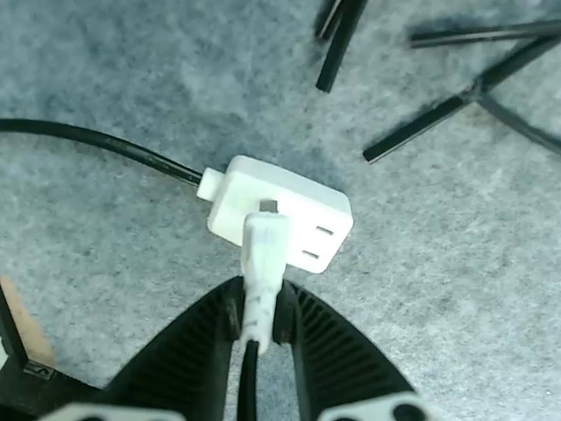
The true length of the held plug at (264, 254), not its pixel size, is 0.04 m.
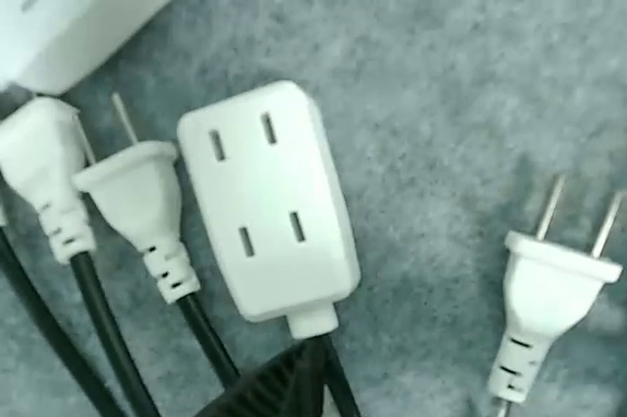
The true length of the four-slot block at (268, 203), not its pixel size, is 0.06 m.
